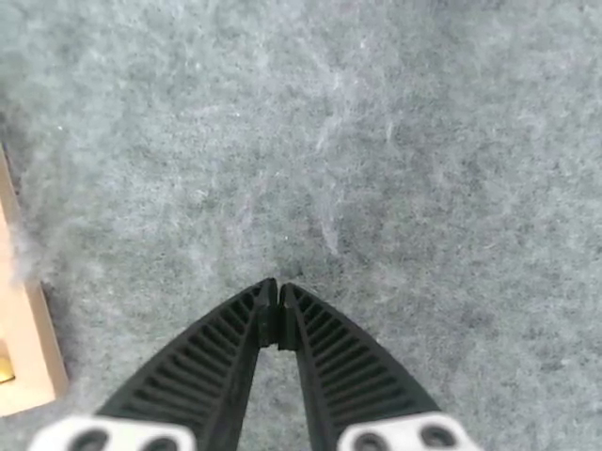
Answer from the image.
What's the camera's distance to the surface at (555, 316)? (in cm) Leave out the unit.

15.8

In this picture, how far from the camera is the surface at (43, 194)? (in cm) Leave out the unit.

14.2

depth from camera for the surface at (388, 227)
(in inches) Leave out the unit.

6.0

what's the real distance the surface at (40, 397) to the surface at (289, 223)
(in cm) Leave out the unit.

9.5

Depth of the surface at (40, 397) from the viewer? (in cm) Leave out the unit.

13.3

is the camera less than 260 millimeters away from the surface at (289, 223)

Yep.

